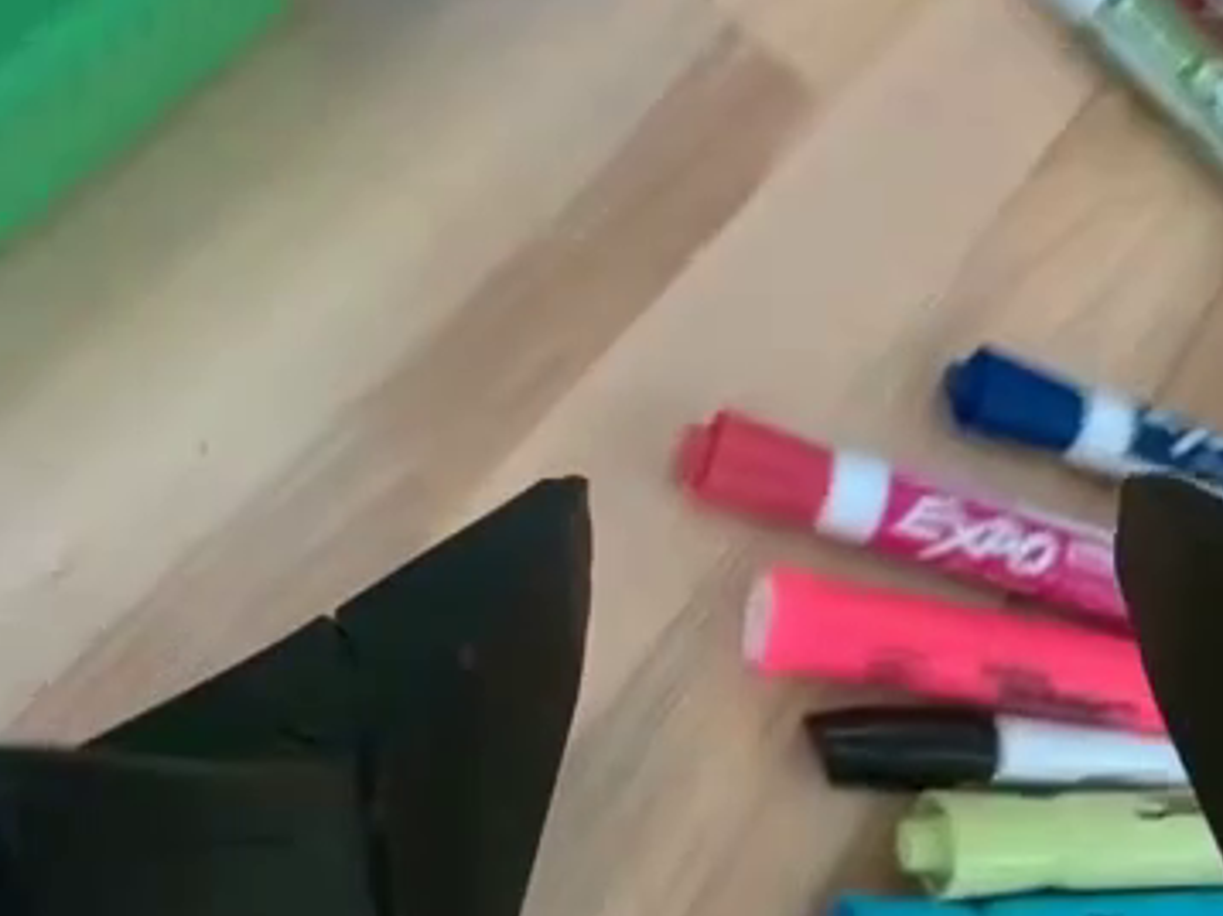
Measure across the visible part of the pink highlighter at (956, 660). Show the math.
Actual span ~ 1.8 cm
Endpoints: (950, 699), (965, 605)
Span in pixels = sqrt((965 - 950)**2 + (699 - 605)**2) = 95 px
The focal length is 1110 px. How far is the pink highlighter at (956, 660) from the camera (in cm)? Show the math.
Depth = focal length * actual span / span in pixels = 1110 * 1.8 / 95 = 21.0 cm
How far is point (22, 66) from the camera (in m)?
0.155
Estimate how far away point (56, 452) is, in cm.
19.0
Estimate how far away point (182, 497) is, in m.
0.193
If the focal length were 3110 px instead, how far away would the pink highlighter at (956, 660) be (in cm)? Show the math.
Depth = focal length * actual span / span in pixels = 3110 * 1.8 / 95 = 58.9 cm
